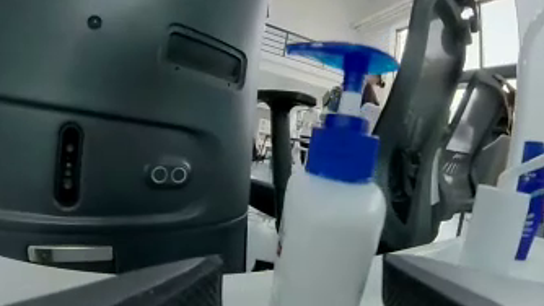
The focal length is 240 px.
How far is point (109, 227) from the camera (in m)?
0.232
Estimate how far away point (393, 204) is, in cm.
60.6
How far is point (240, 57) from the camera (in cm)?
36.3
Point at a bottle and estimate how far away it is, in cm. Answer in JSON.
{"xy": [333, 218], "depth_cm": 7.6}
